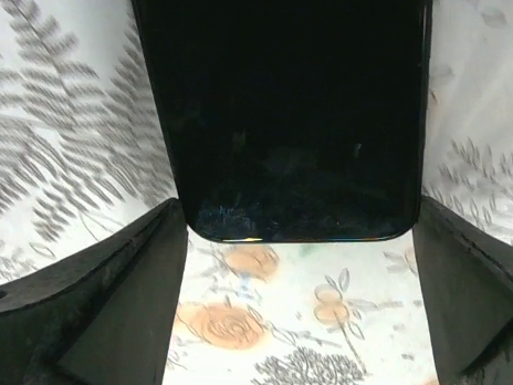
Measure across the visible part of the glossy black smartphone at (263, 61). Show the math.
True size ≈ 7.0 cm
Edge pixels: (146, 61), (428, 61)
Size in pixels = 428 - 146 = 282 px
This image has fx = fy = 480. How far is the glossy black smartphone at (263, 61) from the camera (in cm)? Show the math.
Depth = focal length * true size / size in pixels = 480 * 7.0 / 282 = 11.9 cm
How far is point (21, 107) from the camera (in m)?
0.143
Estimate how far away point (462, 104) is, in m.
0.132
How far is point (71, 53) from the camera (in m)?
0.133
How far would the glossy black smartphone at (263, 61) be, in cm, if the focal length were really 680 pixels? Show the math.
Depth = focal length * true size / size in pixels = 680 * 7.0 / 282 = 16.9 cm
